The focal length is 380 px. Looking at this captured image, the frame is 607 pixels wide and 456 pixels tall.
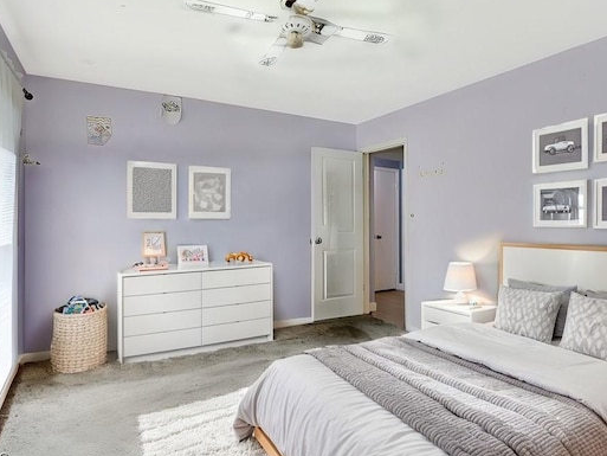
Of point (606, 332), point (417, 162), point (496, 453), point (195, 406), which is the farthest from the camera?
point (417, 162)

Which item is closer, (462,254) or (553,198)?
(553,198)

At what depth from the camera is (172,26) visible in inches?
95.5

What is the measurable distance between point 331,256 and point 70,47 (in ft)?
11.0

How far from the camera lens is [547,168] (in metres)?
2.86

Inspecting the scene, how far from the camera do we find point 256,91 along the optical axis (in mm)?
3715

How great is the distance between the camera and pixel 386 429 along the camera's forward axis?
1.40 metres

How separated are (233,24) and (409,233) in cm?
276

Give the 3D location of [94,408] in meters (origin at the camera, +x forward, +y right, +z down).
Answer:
(2.56, -1.39, 1.19)

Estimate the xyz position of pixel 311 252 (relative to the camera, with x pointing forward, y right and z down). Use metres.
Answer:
(4.65, 0.10, 0.30)

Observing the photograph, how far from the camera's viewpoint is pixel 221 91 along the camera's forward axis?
3724 millimetres

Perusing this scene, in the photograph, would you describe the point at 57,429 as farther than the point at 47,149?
No

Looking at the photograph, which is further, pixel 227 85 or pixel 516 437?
pixel 227 85

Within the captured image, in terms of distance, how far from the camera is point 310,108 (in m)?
4.29

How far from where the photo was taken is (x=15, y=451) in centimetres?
208

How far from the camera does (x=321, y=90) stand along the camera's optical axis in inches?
144

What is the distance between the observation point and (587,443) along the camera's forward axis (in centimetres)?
140

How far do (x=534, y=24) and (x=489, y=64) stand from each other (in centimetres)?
64

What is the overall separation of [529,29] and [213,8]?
2.02 m

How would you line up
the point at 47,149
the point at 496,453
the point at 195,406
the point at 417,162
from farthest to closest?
the point at 417,162, the point at 47,149, the point at 195,406, the point at 496,453

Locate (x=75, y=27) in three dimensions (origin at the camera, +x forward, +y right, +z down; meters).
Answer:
(2.45, -1.49, -1.31)

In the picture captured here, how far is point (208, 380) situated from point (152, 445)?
2.80 feet

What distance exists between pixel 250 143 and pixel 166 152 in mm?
923
